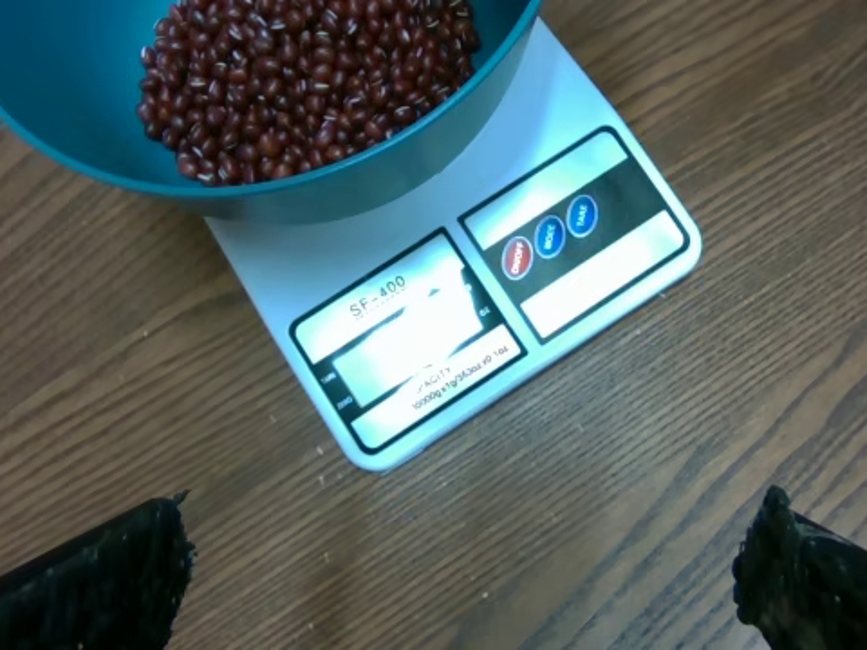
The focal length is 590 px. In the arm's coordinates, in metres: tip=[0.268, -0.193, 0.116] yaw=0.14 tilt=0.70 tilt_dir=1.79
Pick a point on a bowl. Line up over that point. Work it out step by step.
Bowl: at (46, 53)
Going straight down, the gripper lands at: (494, 498)
Offset right in the image ≈ -0.133 m
Offset up in the image ≈ 0.130 m
Image right, in the arm's axes = (cos(yaw), sin(yaw)) = (cos(0.14), sin(0.14)) = (0.990, 0.140)
Image up, in the arm's axes = (-sin(yaw), cos(yaw)) = (-0.140, 0.990)
Move = offset right * image right + offset up * image up = -0.133 * (0.990, 0.140) + 0.130 * (-0.140, 0.990) = (-0.150, 0.110) m
Goal = tip + move = (0.268, -0.193) + (-0.150, 0.110) = (0.118, -0.083) m
Distance to move = sqrt((-0.150)^2 + 0.110^2) = 0.186 m
Lined up already (within 0.02 m)? 0.186 >= 0.02, so no
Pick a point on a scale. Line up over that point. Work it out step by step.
Scale: at (427, 298)
Going straight down, the gripper lands at: (494, 498)
Offset right in the image ≈ -0.024 m
Offset up in the image ≈ 0.070 m
Image right, in the arm's axes = (cos(yaw), sin(yaw)) = (cos(0.14), sin(0.14)) = (0.990, 0.140)
Image up, in the arm's axes = (-sin(yaw), cos(yaw)) = (-0.140, 0.990)
Move = offset right * image right + offset up * image up = -0.024 * (0.990, 0.140) + 0.070 * (-0.140, 0.990) = (-0.034, 0.066) m
Goal = tip + move = (0.268, -0.193) + (-0.034, 0.066) = (0.234, -0.127) m
Distance to move = sqrt((-0.034)^2 + 0.066^2) = 0.074 m
Lined up already (within 0.02 m)? 0.074 >= 0.02, so no
